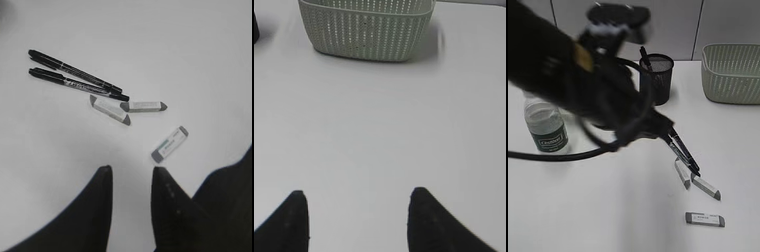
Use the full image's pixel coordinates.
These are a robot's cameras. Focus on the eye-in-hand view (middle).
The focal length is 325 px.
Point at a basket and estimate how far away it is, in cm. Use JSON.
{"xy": [365, 26], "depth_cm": 46.5}
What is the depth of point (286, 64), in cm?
50.8
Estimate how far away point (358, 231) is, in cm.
34.9
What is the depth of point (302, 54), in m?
0.525
